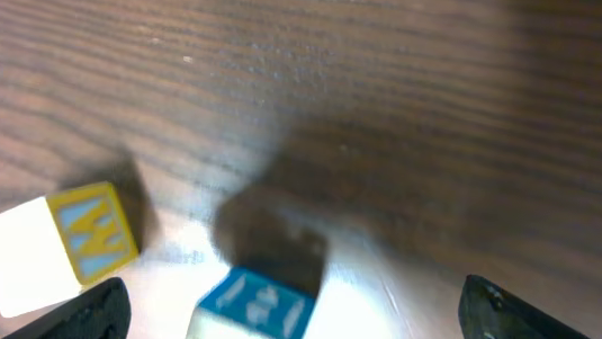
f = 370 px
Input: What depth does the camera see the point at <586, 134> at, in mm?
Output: 99 mm
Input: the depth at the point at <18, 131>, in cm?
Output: 13.7 cm
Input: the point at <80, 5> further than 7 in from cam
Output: no
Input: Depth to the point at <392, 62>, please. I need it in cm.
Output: 10.7 cm
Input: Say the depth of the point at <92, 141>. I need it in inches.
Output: 5.1 in
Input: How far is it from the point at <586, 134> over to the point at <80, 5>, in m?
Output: 0.164 m
